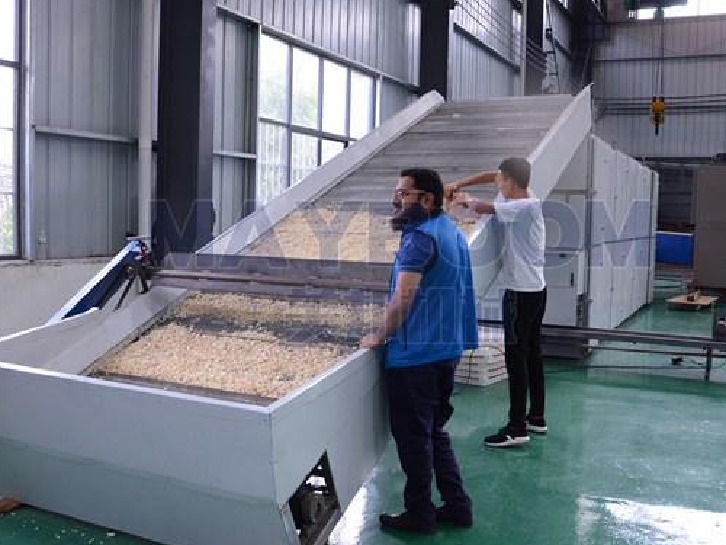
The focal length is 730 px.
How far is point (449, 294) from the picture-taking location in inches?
124

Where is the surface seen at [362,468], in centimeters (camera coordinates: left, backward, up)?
(0, -316, -85)

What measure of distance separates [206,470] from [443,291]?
1.21m

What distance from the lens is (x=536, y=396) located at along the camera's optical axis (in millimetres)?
4757

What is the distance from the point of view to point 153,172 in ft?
23.3

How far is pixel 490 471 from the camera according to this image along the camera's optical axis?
13.6ft

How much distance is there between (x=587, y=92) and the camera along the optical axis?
20.6 ft

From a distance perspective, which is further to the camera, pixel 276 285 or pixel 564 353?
pixel 564 353

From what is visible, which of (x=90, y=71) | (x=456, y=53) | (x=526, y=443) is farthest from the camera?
(x=456, y=53)

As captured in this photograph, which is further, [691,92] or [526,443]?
[691,92]

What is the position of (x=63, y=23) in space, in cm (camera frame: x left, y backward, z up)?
(251, -624, 208)

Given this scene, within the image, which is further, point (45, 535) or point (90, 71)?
point (90, 71)

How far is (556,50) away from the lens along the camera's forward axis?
58.9ft

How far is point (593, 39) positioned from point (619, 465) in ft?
59.6

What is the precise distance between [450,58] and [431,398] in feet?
33.8

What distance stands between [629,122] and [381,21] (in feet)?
38.0

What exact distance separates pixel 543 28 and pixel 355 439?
14.8 m

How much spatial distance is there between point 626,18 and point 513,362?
18339 mm

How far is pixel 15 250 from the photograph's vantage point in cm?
617

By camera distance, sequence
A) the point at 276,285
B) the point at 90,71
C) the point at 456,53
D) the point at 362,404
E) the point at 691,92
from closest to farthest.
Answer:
the point at 362,404, the point at 276,285, the point at 90,71, the point at 456,53, the point at 691,92

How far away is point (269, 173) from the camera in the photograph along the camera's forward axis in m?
8.75

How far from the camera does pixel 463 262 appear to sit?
3.26 m

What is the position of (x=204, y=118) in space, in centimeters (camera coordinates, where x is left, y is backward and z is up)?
(145, -673, 141)
